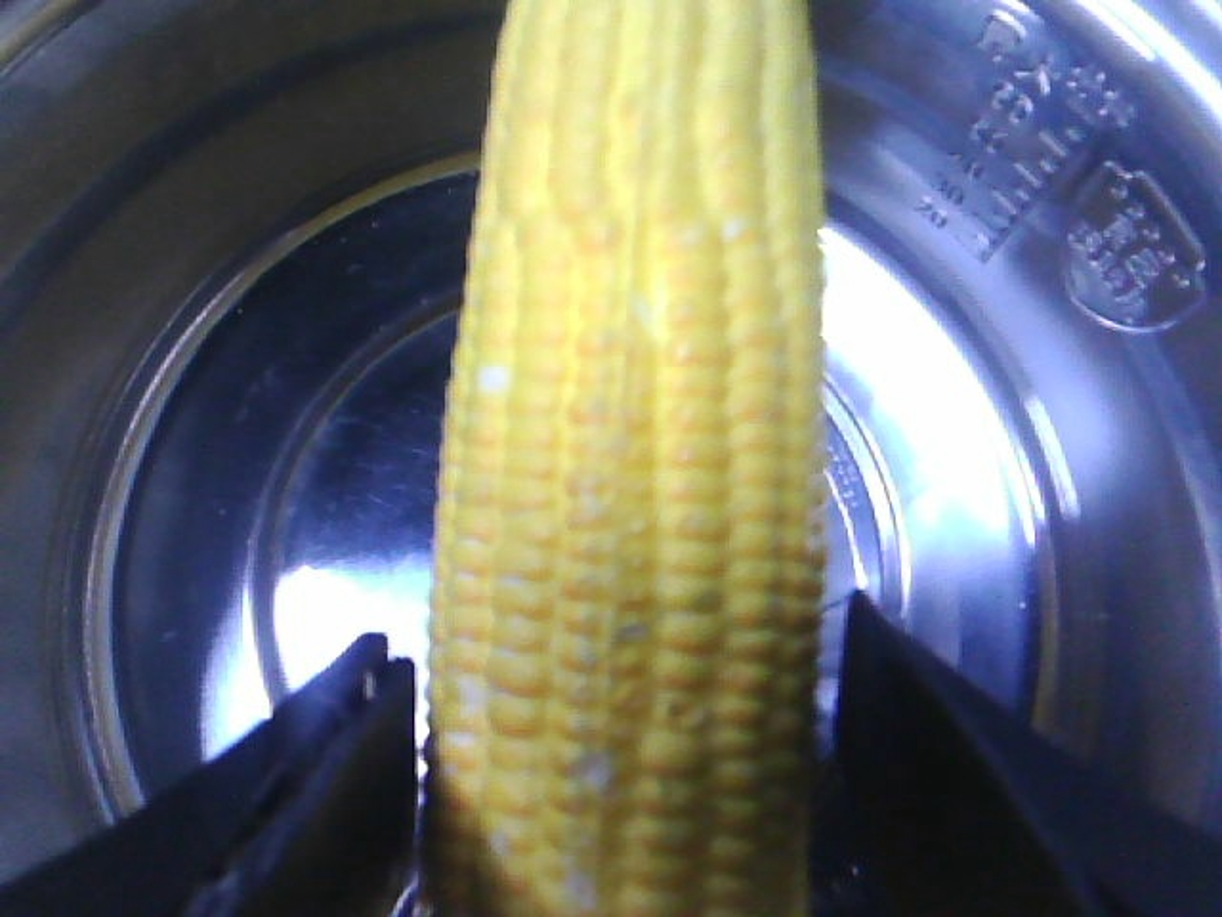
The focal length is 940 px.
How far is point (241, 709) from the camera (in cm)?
19.1
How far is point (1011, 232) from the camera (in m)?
0.17
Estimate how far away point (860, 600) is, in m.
0.12
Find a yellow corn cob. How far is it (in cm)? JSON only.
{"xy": [631, 539], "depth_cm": 9.3}
